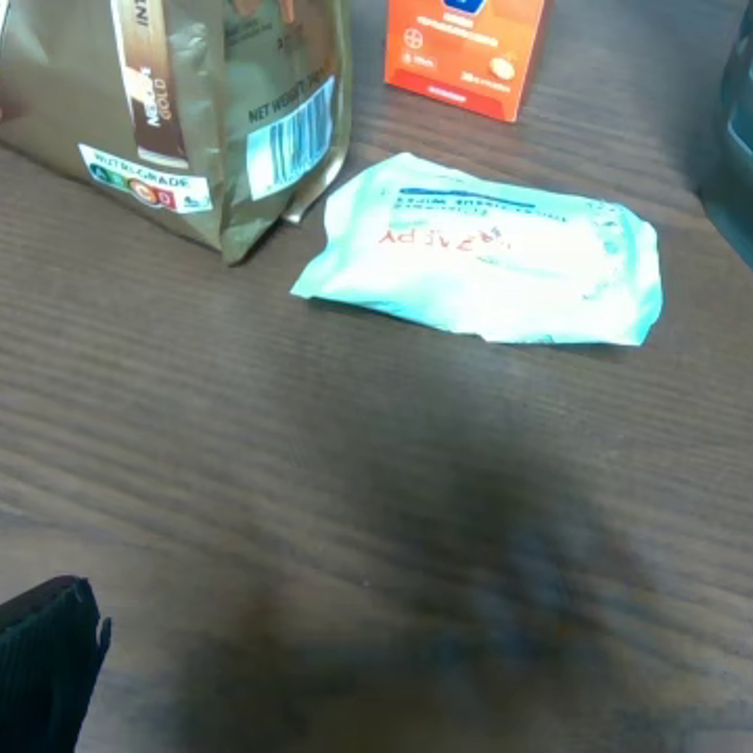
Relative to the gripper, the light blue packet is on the right.
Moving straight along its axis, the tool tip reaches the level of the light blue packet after 6.2 in.
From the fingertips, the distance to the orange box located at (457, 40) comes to 10.9 in.
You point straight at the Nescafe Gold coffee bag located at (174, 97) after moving 2.9 in left and 2.3 in up.
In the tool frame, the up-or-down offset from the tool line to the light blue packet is 0.2 in up.
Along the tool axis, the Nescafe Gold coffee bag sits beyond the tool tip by 5.7 in.
